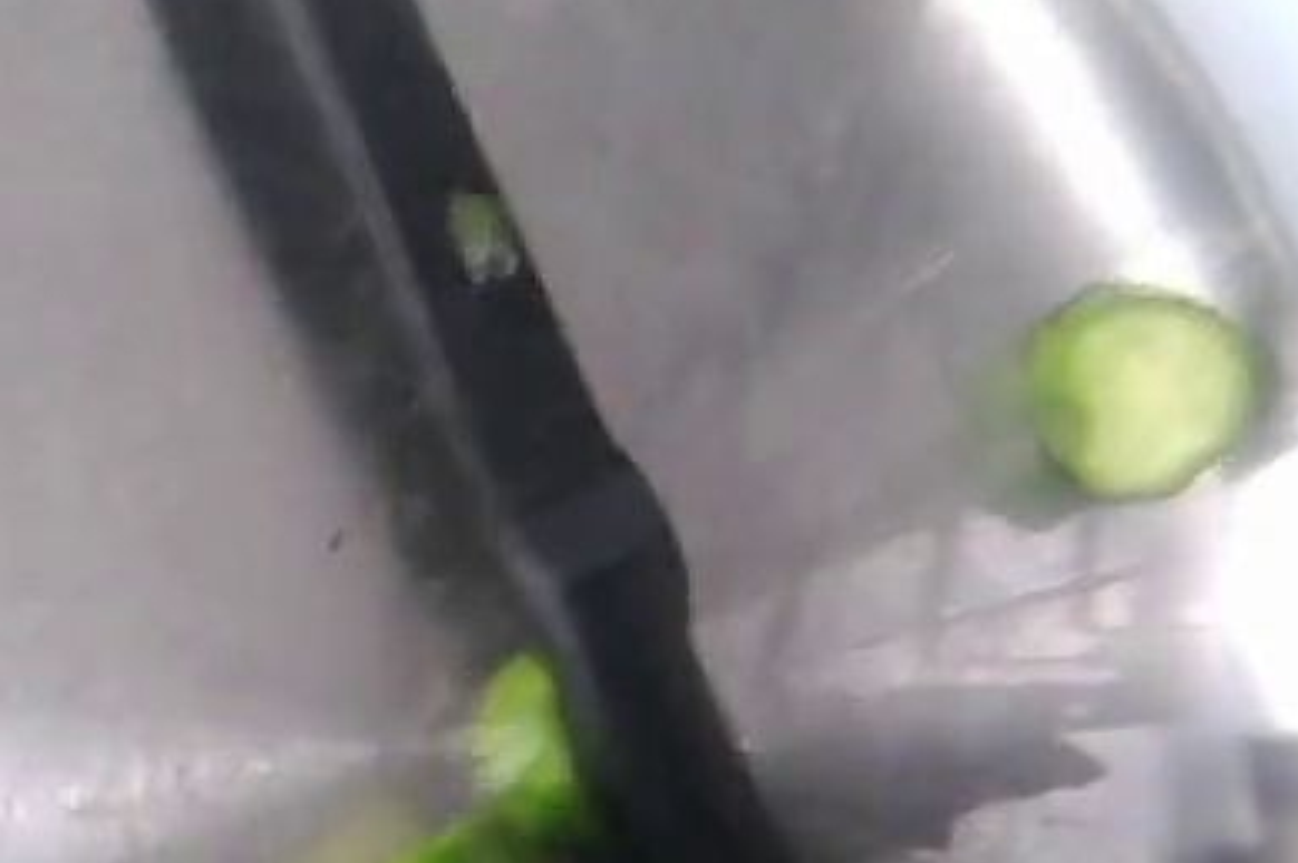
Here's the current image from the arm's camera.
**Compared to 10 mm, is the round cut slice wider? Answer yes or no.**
yes

